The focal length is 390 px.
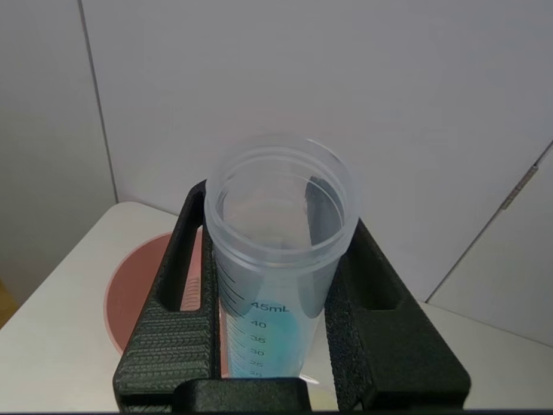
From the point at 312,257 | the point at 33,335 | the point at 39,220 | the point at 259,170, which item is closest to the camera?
the point at 312,257

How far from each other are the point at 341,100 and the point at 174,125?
17.2 centimetres

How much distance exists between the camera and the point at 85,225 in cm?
57.6

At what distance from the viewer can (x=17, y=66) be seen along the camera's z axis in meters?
0.39

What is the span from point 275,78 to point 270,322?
0.856 feet

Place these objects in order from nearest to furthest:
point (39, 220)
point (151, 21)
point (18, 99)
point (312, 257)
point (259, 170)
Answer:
point (312, 257) < point (259, 170) < point (151, 21) < point (18, 99) < point (39, 220)

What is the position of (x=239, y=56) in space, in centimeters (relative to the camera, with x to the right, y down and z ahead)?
(-3.2, -12.7, 32.0)

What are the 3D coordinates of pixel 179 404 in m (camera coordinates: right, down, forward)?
(-0.017, 0.034, 0.064)

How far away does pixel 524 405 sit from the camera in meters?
0.40

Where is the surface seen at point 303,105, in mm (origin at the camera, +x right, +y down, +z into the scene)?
(22, -87, 334)

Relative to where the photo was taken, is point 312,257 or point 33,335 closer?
point 312,257

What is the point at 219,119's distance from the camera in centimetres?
36.8

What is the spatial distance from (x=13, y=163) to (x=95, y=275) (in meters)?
0.25

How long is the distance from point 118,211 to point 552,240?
1.507 ft

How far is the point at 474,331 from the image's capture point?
17.44 inches

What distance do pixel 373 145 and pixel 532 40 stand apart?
124 mm

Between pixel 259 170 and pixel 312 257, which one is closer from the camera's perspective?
pixel 312 257

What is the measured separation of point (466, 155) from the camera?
32.5 centimetres

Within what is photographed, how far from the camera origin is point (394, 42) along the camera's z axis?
0.926ft

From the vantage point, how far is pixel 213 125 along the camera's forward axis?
1.235ft

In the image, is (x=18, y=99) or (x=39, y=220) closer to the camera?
(x=18, y=99)

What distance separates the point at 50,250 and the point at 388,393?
0.76m

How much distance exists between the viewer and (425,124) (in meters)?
0.32
